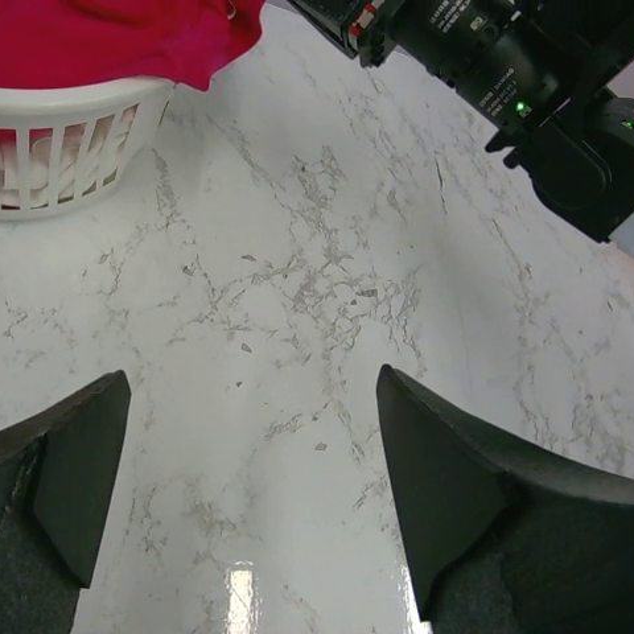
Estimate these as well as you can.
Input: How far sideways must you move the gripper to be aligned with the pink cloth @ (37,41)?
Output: left 14.0 centimeters
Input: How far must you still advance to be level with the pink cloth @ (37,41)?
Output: 27.3 centimeters
